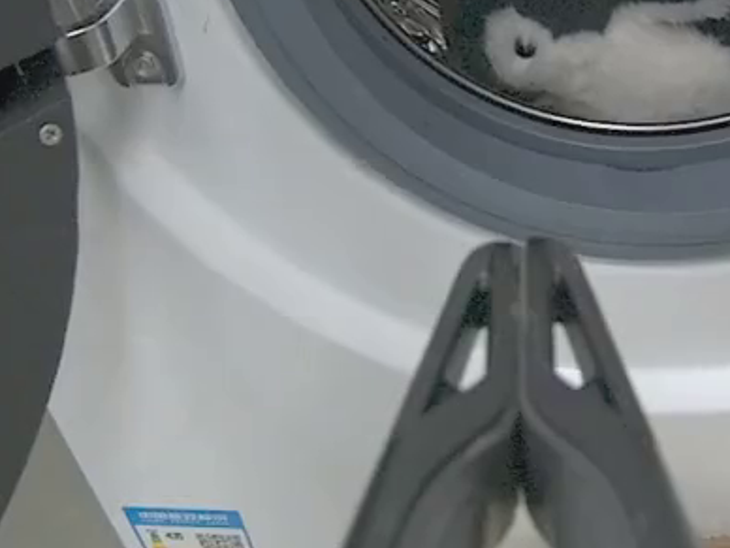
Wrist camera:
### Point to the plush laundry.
(614,55)

